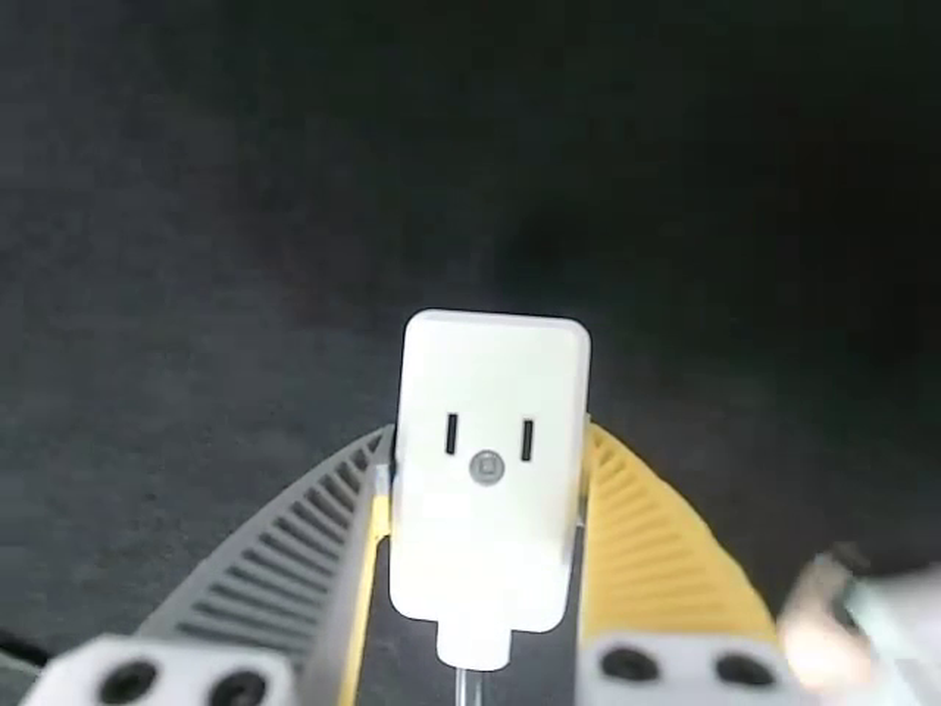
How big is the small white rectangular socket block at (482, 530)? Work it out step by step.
Actual size ≈ 6.3 cm
Endpoints: (472, 668), (499, 316)
Size in the image = √((499 - 472)² + (668 - 316)²) = 353 px
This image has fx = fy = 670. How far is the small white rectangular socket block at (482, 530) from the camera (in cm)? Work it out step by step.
Distance = focal length · actual size / size in the image = 670 · 6.3 / 353 = 12.0 cm
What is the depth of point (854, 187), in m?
0.132
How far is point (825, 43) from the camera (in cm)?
12.3
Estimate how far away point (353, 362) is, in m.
0.159
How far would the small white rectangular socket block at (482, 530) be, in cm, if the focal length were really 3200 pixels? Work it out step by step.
Distance = focal length · actual size / size in the image = 3200 · 6.3 / 353 = 57.1 cm
